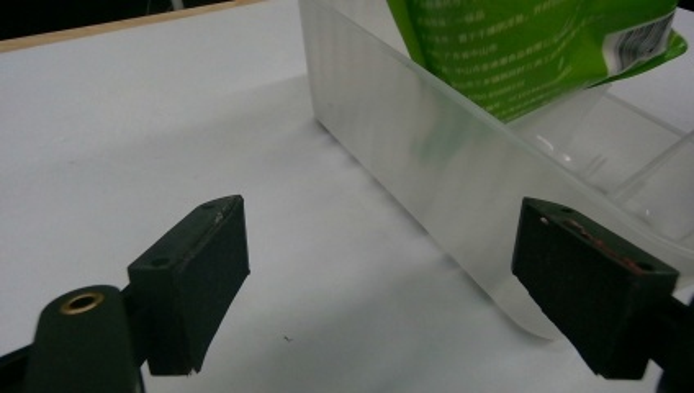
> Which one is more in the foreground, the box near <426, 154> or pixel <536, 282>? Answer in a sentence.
The closer one is pixel <536, 282>.
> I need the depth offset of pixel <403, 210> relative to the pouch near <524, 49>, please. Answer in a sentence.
Pixel <403, 210> sits 0.052 m further back.
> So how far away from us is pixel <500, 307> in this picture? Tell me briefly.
0.175 m or so.
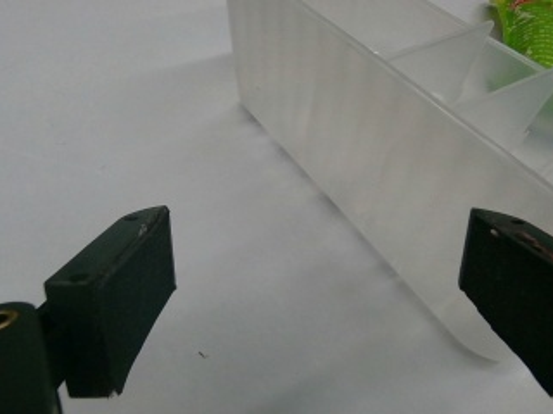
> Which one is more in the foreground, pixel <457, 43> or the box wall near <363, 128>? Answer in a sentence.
The closer one is the box wall near <363, 128>.
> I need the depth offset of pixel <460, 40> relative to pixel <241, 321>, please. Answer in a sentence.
Pixel <460, 40> sits 0.045 m further back.
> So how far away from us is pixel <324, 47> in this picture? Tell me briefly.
0.148 m or so.
